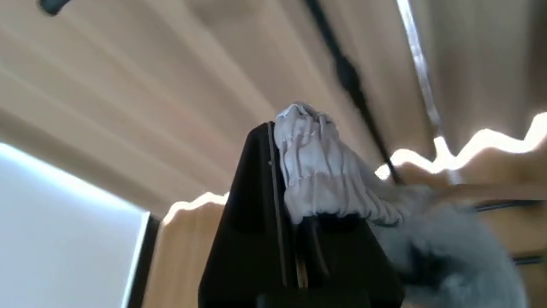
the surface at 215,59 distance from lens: 0.756 metres.
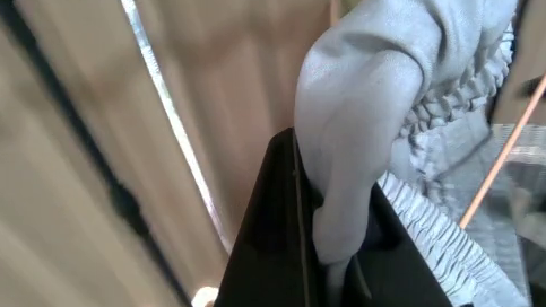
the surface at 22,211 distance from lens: 0.732 metres.
